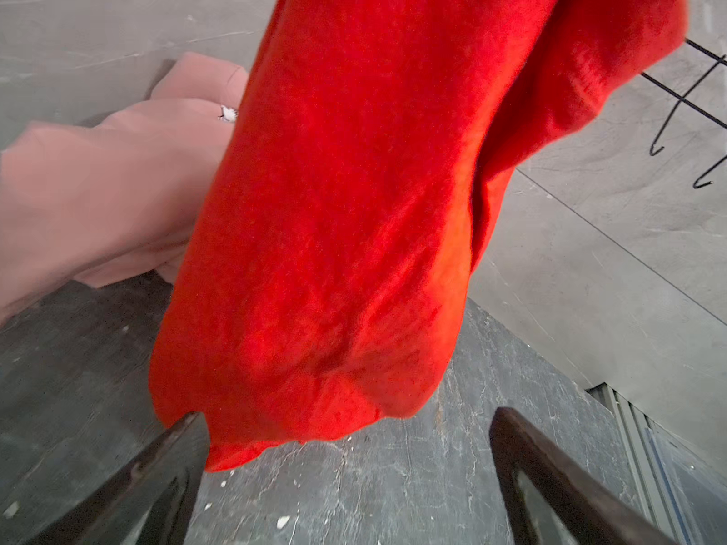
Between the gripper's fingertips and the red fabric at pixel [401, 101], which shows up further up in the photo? the red fabric at pixel [401, 101]
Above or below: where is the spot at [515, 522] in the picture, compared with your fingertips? below
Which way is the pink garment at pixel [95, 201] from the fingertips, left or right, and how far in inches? 6.4 in left
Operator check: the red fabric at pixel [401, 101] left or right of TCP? right
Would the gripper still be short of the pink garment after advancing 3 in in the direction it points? yes
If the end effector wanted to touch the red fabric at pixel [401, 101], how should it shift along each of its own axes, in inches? 0.6 in right, then 3.4 in up, then 1.3 in forward
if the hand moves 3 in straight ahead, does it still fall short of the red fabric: no
